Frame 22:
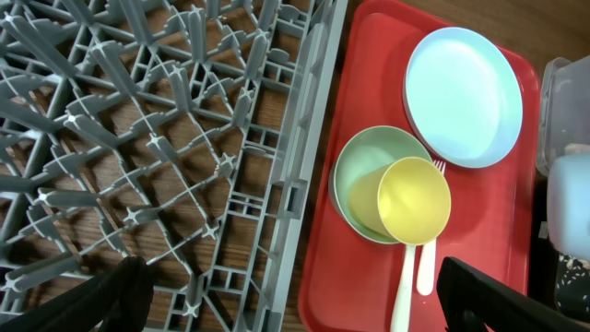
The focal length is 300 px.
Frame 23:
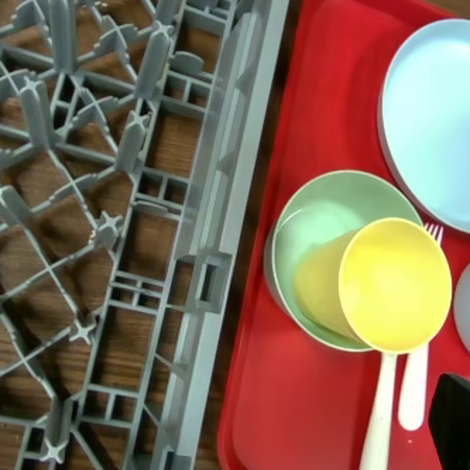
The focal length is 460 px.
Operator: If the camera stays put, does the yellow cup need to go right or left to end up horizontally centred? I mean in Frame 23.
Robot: Left
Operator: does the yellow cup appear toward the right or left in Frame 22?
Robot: Right
